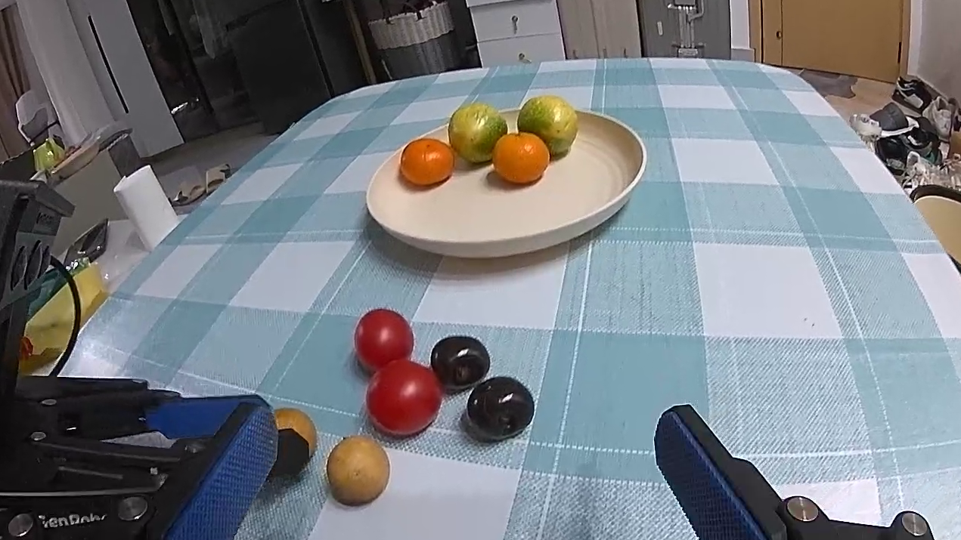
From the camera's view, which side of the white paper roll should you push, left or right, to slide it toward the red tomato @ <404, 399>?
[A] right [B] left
[B]
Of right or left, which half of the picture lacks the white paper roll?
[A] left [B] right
[B]
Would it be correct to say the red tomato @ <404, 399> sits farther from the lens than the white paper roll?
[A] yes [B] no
[B]
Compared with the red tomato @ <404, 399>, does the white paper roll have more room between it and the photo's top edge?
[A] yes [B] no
[B]
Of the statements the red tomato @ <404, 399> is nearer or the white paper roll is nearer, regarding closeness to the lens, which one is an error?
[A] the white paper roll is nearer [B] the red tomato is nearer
[A]
